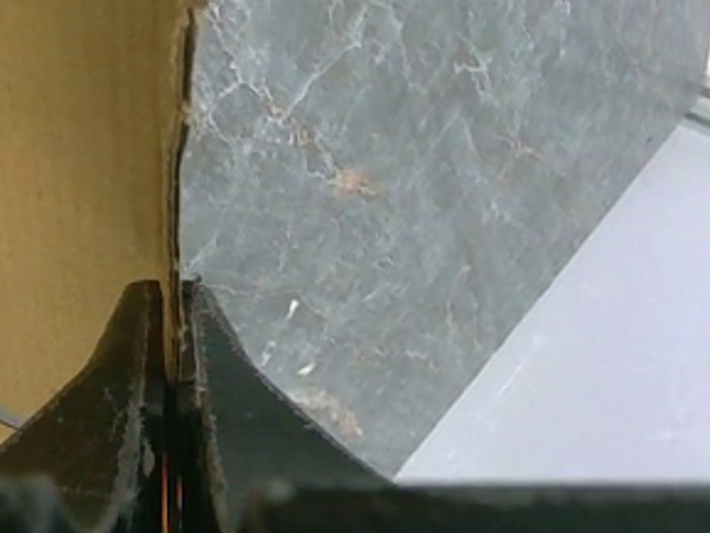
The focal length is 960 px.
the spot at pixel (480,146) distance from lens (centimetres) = 47
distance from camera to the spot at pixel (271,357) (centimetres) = 40
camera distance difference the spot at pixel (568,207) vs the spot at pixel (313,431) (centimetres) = 52
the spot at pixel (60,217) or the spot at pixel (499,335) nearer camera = spot at pixel (60,217)
